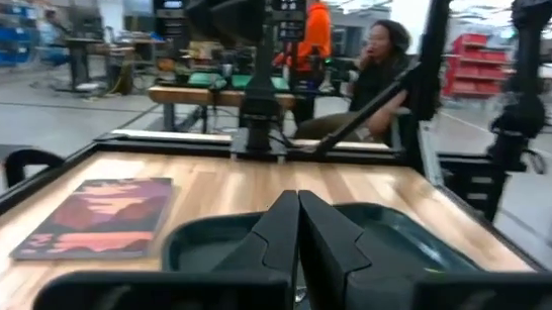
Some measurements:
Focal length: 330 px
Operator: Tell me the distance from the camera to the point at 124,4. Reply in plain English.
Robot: In this image, the depth of the point at 124,4 is roughly 500.8 cm.
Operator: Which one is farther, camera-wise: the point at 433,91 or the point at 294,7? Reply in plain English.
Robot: Between the point at 433,91 and the point at 294,7, the greater distance from the camera belongs to the point at 433,91.
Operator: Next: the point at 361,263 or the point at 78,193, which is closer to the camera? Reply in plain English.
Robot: Of the point at 78,193 and the point at 361,263, the one nearer the lens is the point at 361,263.
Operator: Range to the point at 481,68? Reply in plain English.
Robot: The distance from the camera to the point at 481,68 is 531.8 cm.
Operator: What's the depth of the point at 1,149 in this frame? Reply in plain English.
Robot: In this image, the depth of the point at 1,149 is roughly 292.3 cm.
